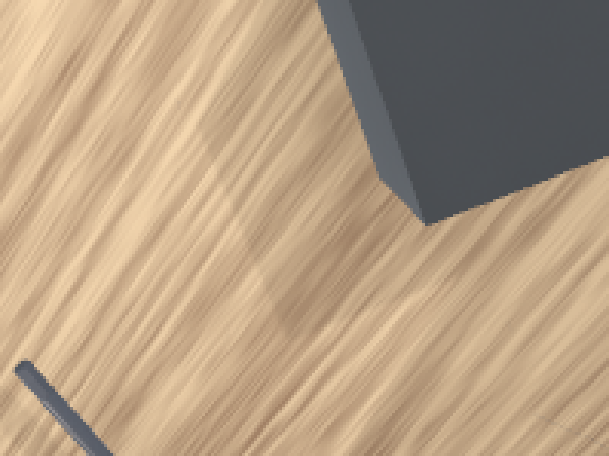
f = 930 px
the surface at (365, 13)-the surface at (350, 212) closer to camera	The surface at (365, 13)
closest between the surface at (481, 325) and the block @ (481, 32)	The block @ (481, 32)
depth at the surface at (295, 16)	0.213 meters
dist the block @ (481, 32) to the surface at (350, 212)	0.059 meters
